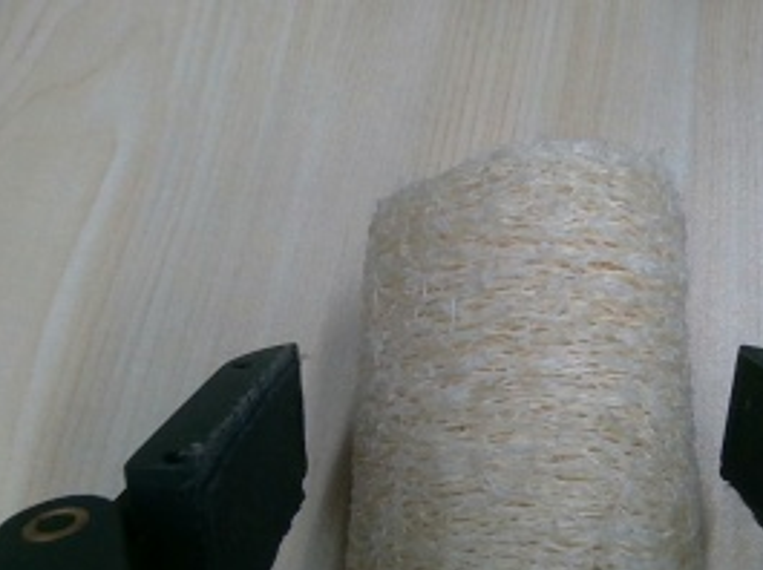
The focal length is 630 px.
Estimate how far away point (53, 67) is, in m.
0.14
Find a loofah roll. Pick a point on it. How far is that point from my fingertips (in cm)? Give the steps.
Where the fingertips would meet: at (514, 387), depth: about 11.4 cm
Loofah roll: at (525, 551), depth: about 6.6 cm
Forward = object depth - fingertip depth = 6.6 - 11.4 = -4.8 cm
Right of the fingertips: about -0.3 cm
Down from the fingertips: about 1.4 cm
Total distance = sqrt(forward^2 + right^2 + down^2) = sqrt((-4.8)^2 + (-0.3)^2 + 1.4^2) = 5.0 cm
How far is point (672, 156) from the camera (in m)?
0.13
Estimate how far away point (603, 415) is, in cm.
7.0
